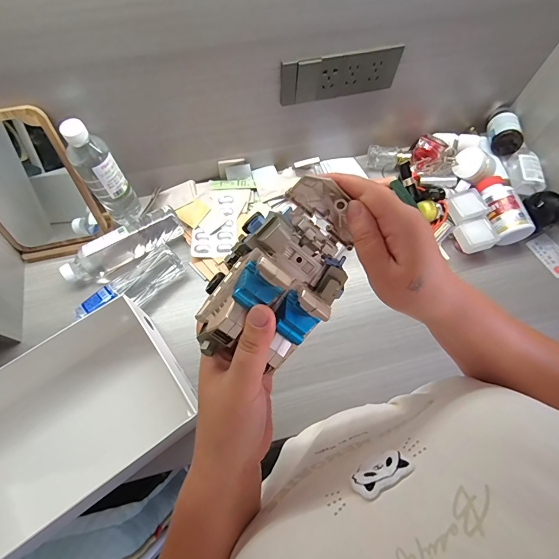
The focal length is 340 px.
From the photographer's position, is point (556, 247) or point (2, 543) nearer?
point (2, 543)

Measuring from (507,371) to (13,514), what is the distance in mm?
615

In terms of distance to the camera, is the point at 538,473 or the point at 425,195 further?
the point at 425,195

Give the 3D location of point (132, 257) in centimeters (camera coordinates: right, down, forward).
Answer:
(-26.8, -4.0, 63.0)

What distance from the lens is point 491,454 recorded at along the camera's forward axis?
0.218 m

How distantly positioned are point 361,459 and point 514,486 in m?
0.105

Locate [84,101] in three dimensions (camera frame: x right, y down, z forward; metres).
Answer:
(-0.285, -0.260, 0.503)

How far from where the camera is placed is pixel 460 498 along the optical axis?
20.5 centimetres

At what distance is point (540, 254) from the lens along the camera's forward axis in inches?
26.38

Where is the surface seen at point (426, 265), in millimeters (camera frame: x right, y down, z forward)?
(107, -10, 252)

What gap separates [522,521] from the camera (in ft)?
0.601

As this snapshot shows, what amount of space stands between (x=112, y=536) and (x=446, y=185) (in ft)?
2.959

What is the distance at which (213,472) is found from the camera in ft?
0.765

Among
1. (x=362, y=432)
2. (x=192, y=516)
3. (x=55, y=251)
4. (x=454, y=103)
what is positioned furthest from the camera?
(x=454, y=103)

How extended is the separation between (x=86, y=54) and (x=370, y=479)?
57.3 centimetres

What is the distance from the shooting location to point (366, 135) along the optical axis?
73.6 cm

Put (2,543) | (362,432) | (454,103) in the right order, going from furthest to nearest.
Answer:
(454,103) → (2,543) → (362,432)

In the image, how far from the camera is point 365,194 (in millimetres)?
249

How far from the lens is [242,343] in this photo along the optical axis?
0.748 ft

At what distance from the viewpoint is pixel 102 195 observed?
58.3cm

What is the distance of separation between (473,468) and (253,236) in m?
0.210

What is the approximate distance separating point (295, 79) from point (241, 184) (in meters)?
0.218

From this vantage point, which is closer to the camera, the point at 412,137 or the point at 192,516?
the point at 192,516
